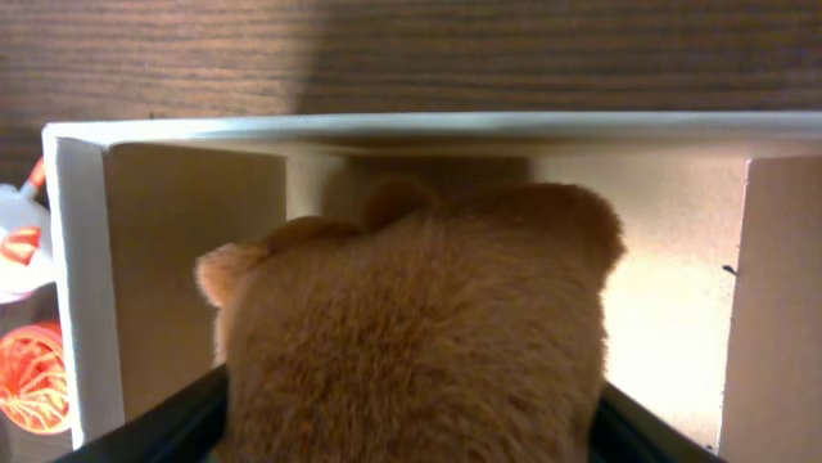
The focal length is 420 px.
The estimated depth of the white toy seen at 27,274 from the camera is 17.7cm.
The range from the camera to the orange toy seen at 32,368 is 18.8cm.
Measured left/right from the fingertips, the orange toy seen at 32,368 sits 17.1cm to the left.
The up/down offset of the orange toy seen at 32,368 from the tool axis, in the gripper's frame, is 6.4cm down.
